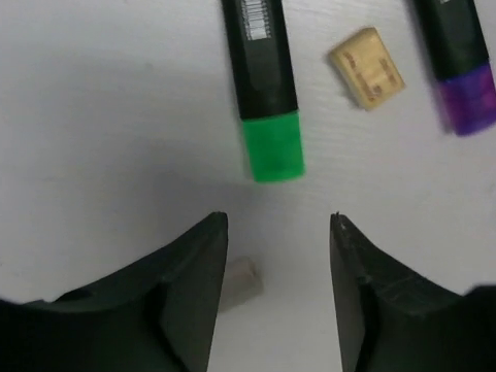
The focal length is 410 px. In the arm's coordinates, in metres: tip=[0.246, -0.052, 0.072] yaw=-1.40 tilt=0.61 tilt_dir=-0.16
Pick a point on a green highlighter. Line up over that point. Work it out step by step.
Green highlighter: pixel (259, 46)
Going straight down, the gripper lands at: (258, 181)
Offset right in the picture ≈ 0.001 m
Offset up in the picture ≈ 0.062 m
Picture right, in the arm's axes = (cos(yaw), sin(yaw)) = (cos(-1.40), sin(-1.40)) = (0.170, -0.985)
Picture up, in the arm's axes = (-sin(yaw), cos(yaw)) = (0.985, 0.170)
Move = offset right * picture right + offset up * picture up = 0.001 * (0.170, -0.985) + 0.062 * (0.985, 0.170) = (0.061, 0.010) m
Target = tip + move = (0.246, -0.052) + (0.061, 0.010) = (0.307, -0.042) m
Distance to move = sqrt(0.061^2 + 0.010^2) = 0.062 m
Lined up already (within 0.02 m)? 0.062 >= 0.02, so no
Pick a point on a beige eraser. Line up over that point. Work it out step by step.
Beige eraser: pixel (362, 59)
Going straight down, the gripper lands at: (258, 181)
Offset right in the picture ≈ 0.048 m
Offset up in the picture ≈ 0.057 m
Picture right, in the arm's axes = (cos(yaw), sin(yaw)) = (cos(-1.40), sin(-1.40)) = (0.170, -0.985)
Picture up, in the arm's axes = (-sin(yaw), cos(yaw)) = (0.985, 0.170)
Move = offset right * picture right + offset up * picture up = 0.048 * (0.170, -0.985) + 0.057 * (0.985, 0.170) = (0.064, -0.038) m
Target = tip + move = (0.246, -0.052) + (0.064, -0.038) = (0.310, -0.090) m
Distance to move = sqrt(0.064^2 + (-0.038)^2) = 0.074 m
Lined up already (within 0.02 m)? 0.074 >= 0.02, so no
